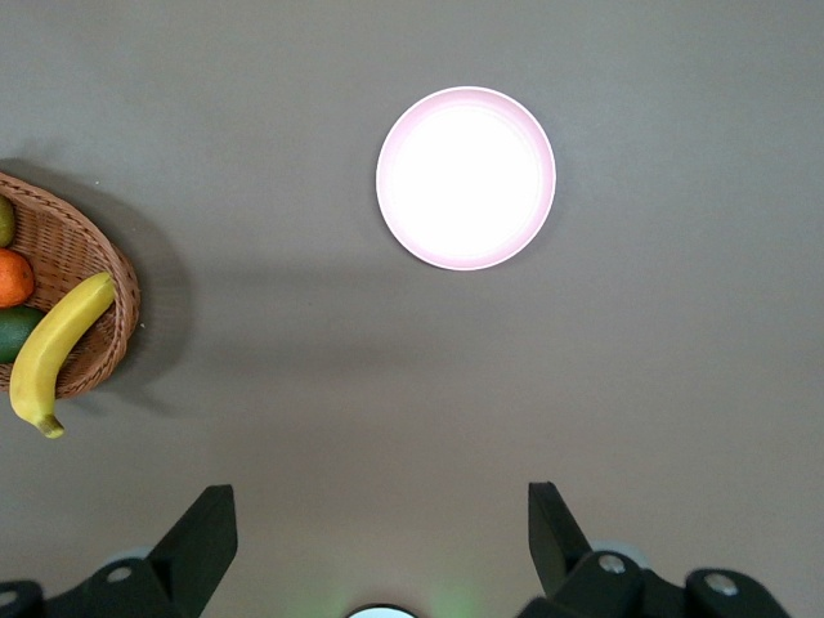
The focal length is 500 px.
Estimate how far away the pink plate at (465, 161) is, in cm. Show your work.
Real span ≈ 19.5 cm
Edge pixels: (401, 243), (530, 114)
Span in pixels = √((530 − 401)² + (243 − 114)²) = 182 px
Depth = focal length × real span / span in pixels = 500 × 19.5 / 182 = 53.6 cm
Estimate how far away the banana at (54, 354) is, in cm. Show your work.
Real span ≈ 16.4 cm
Edge pixels: (29, 422), (83, 281)
Span in pixels = √((83 − 29)² + (422 − 281)²) = 151 px
Depth = focal length × real span / span in pixels = 500 × 16.4 / 151 = 54.3 cm
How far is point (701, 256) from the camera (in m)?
0.573
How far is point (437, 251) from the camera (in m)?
0.574
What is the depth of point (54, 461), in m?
0.676
